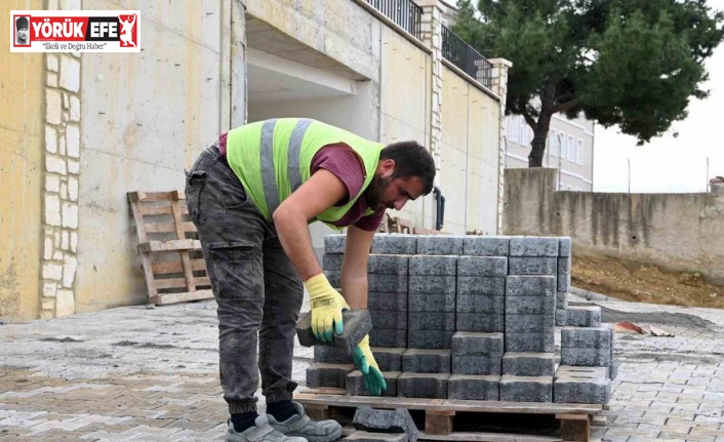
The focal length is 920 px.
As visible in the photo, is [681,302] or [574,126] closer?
[681,302]

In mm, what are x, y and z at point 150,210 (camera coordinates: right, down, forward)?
(-2787, -135, 12109)

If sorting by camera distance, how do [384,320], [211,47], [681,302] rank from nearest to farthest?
1. [384,320]
2. [211,47]
3. [681,302]

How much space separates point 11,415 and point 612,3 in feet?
104

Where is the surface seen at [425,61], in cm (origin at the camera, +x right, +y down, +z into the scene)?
(162, -411, 2361)

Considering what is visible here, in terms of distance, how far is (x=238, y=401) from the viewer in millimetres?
4180

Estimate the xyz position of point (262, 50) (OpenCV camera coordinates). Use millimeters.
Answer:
(-1831, -3117, 16844)

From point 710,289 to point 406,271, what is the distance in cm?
2499

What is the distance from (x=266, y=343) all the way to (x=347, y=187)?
1.08 meters

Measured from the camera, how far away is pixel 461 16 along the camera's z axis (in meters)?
35.6

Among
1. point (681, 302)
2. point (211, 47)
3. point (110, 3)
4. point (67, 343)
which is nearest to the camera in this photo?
point (67, 343)

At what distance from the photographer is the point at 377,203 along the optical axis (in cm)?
429

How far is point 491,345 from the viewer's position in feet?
15.9

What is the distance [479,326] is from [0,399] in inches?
117

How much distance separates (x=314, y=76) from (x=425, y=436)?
14.6 m

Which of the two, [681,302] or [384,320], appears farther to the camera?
[681,302]

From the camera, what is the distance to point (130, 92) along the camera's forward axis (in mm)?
11930

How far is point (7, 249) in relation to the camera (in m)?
9.68

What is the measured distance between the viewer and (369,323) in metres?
4.33

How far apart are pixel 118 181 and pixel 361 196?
8.00 metres

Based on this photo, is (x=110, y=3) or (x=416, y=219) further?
(x=416, y=219)

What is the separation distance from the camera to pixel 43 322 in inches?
382

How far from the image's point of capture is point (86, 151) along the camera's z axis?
11.0m
